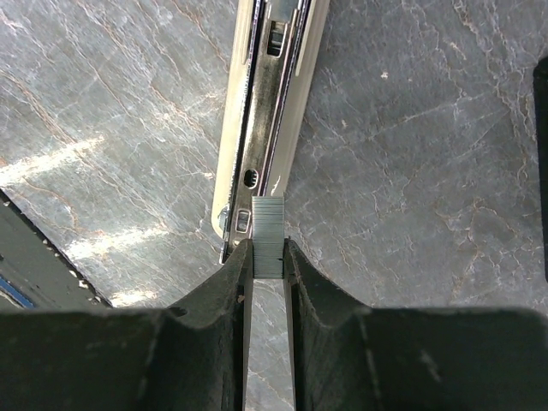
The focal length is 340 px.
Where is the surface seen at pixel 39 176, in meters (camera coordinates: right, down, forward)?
(-0.131, -0.016, 0.186)

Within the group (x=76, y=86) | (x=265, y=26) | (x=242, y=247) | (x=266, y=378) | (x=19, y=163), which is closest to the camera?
(x=265, y=26)

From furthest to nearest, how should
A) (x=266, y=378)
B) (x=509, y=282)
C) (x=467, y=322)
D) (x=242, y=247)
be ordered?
(x=266, y=378)
(x=509, y=282)
(x=242, y=247)
(x=467, y=322)

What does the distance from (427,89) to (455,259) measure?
10.8cm

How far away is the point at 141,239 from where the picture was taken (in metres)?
0.21

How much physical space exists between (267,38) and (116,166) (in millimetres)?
111

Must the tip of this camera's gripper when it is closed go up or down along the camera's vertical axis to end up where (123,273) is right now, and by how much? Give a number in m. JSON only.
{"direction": "down", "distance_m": 0.028}

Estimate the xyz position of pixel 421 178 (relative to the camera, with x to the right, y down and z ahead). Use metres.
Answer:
(0.075, -0.014, 0.167)

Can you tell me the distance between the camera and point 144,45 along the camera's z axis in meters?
0.14

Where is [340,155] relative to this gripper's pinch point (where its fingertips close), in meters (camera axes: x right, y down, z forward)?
(0.035, -0.043, 0.014)

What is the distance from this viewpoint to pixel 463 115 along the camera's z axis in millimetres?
146

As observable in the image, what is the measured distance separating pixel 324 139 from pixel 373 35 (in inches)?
1.87

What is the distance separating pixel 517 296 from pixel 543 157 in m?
0.11

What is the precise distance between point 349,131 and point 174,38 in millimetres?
86

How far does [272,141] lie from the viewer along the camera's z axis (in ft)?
0.44

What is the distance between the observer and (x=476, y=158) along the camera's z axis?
158 millimetres

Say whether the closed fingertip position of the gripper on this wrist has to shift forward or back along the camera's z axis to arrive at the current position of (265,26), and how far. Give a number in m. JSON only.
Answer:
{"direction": "back", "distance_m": 0.041}

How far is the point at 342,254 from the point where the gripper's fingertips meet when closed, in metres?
0.07

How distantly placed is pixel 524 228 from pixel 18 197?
0.29m

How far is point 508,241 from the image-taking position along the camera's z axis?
0.611 ft

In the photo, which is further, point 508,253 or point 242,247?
point 508,253

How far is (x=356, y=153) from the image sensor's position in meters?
0.16

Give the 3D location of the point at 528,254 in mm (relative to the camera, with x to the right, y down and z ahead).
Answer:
(147, 28, 191)

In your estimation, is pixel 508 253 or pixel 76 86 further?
pixel 508 253

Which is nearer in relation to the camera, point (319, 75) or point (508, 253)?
point (319, 75)

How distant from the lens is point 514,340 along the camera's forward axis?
33 mm

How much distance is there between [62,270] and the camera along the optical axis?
0.23 metres
